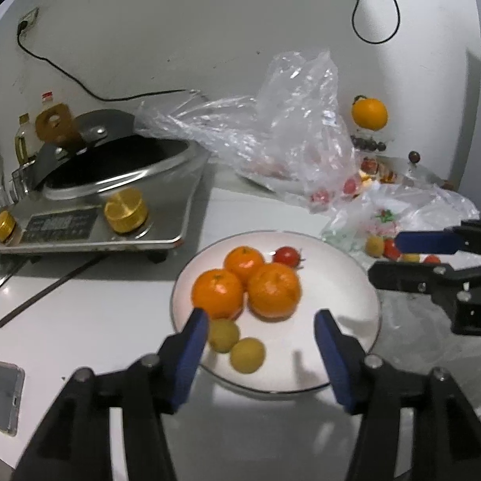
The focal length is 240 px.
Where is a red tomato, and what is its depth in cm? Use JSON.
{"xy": [287, 256], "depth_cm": 23.9}
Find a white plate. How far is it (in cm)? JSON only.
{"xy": [333, 281], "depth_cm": 23.7}
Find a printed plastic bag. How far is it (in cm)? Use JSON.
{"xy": [285, 137], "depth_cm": 33.4}
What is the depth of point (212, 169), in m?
0.52
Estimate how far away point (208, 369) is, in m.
0.14
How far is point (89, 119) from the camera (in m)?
0.30
